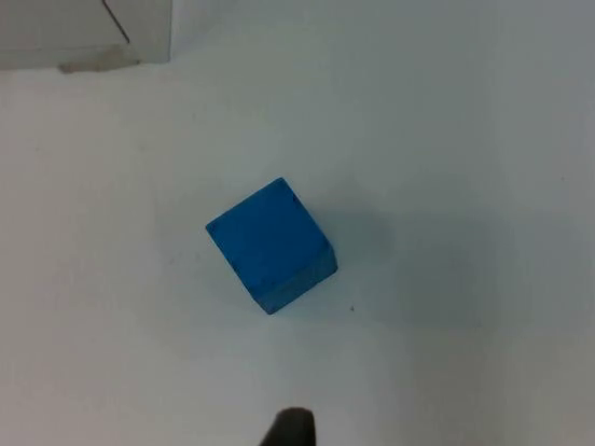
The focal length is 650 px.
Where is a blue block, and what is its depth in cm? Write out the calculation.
Position in the image: (270, 237)
Endpoints: (244, 201), (305, 291)
Apparent size = √((305 − 244)² + (291 − 201)²) = 109 px
Physical size ≈ 6.2 cm
Distance from the camera = focal length × physical size ÷ apparent size = 650 × 6.2 ÷ 109 = 37.0 cm
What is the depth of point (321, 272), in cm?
36.4
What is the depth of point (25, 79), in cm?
43.0
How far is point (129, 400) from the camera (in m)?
0.374
